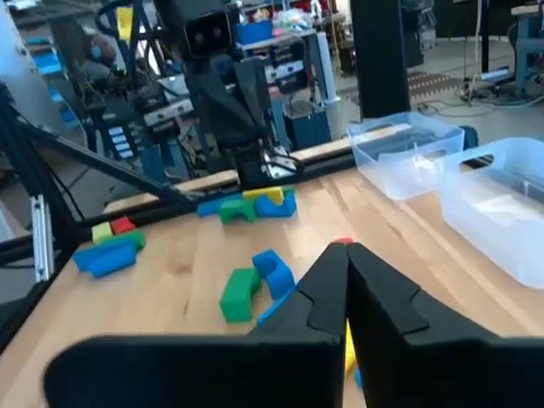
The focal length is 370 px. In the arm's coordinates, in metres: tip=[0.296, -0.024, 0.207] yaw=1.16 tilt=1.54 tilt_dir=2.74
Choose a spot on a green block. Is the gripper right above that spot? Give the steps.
Green block: pixel (235, 301)
Where the gripper would land: below the picture
Error right in the picture ≈ -0.128 m
Error up in the picture ≈ 0.233 m
Picture right, in the arm's axes = (cos(yaw), sin(yaw)) = (cos(1.16), sin(1.16)) = (0.399, 0.917)
Picture up, in the arm's axes = (-sin(yaw), cos(yaw)) = (-0.917, 0.399)
Move = error right * picture right + error up * picture up = -0.128 * (0.399, 0.917) + 0.233 * (-0.917, 0.399) = (-0.265, -0.024) m
New position = tip + move = (0.296, -0.024) + (-0.265, -0.024) = (0.031, -0.048) m
Length of the move = sqrt((-0.265)^2 + (-0.024)^2) = 0.266 m
Lined up (within 0.02 m)? 0.266 >= 0.02, so no
